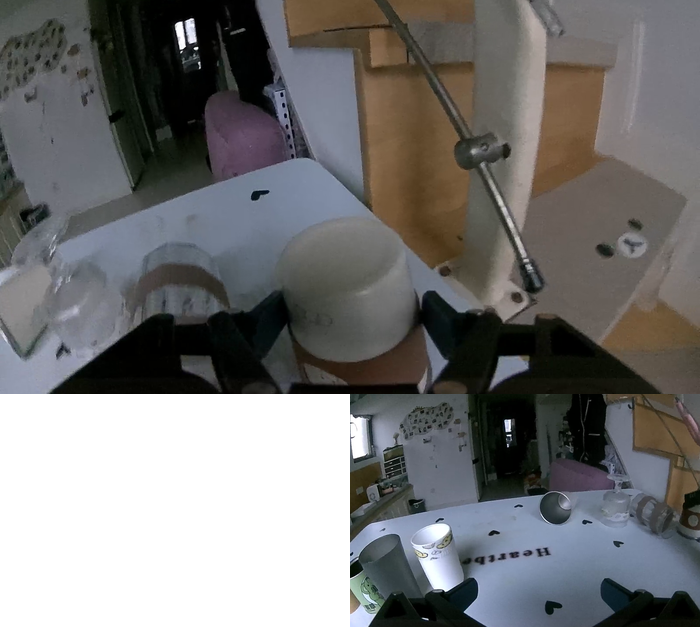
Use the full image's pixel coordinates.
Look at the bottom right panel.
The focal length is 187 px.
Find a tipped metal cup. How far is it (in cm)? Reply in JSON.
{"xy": [556, 511], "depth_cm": 47.2}
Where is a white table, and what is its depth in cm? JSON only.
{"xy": [565, 566], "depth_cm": 32.0}
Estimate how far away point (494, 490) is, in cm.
328.6
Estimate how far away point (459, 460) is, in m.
2.441
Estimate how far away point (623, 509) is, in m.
0.410
